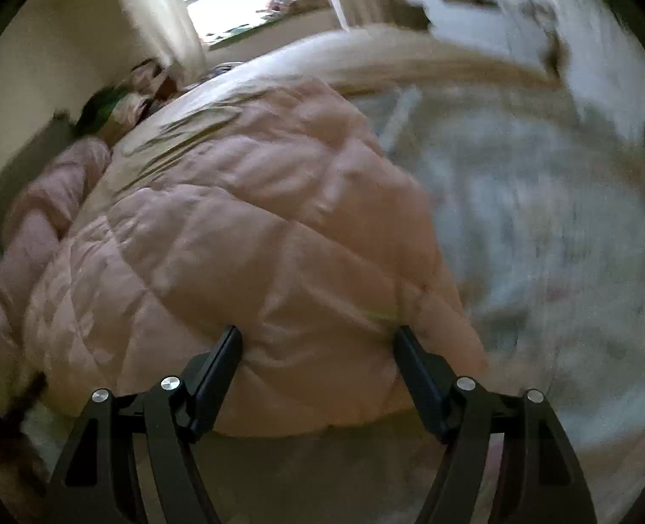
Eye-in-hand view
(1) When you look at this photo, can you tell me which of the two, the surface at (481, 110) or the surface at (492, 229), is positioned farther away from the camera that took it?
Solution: The surface at (481, 110).
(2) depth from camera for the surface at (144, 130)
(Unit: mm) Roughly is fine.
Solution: Roughly 986 mm.
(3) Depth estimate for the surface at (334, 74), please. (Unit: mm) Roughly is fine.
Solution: Roughly 447 mm.
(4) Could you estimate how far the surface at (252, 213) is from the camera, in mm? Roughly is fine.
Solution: Roughly 143 mm.
